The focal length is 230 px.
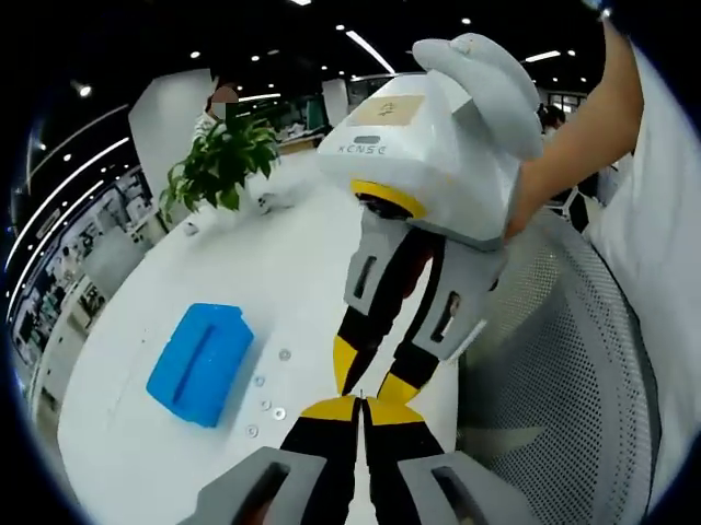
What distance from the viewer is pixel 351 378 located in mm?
146

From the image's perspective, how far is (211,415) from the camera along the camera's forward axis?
20.1 centimetres

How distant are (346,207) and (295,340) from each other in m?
0.387

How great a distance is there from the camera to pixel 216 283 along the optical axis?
41.8 centimetres

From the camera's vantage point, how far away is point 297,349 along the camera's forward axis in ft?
0.928

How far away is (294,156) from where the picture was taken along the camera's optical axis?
4.318ft

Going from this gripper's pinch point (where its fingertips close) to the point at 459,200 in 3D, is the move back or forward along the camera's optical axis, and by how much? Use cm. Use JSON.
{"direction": "back", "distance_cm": 5.5}

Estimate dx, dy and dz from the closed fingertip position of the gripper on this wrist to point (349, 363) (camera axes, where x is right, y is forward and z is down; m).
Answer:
(-0.012, 0.026, -0.007)

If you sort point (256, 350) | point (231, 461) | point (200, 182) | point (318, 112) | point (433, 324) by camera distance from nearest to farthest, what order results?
1. point (433, 324)
2. point (231, 461)
3. point (256, 350)
4. point (200, 182)
5. point (318, 112)

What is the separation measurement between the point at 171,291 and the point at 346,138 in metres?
0.609

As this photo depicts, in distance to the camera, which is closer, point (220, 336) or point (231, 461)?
point (231, 461)

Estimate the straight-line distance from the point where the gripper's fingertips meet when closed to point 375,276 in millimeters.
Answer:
64

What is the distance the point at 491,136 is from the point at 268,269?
0.430 meters

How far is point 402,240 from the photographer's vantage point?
0.120m

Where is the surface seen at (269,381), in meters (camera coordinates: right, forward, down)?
(-0.115, 0.252, 0.122)

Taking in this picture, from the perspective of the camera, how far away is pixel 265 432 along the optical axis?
203mm

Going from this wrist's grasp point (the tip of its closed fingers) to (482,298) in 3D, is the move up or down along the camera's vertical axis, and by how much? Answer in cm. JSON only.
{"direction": "up", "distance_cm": 5.2}

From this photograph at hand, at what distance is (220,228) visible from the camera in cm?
64.0

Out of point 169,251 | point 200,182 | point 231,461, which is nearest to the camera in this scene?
point 231,461

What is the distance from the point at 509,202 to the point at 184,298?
1.855ft

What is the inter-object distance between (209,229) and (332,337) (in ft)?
2.207

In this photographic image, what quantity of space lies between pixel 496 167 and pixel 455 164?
0.84 inches

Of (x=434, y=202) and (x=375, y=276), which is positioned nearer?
(x=434, y=202)

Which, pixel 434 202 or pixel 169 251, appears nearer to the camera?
pixel 434 202

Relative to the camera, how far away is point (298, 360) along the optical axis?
10.68 inches

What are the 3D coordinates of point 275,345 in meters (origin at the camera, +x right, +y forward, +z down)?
(-0.119, 0.292, 0.084)

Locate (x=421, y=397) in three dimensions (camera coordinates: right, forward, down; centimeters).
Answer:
(6.1, 21.6, 12.0)
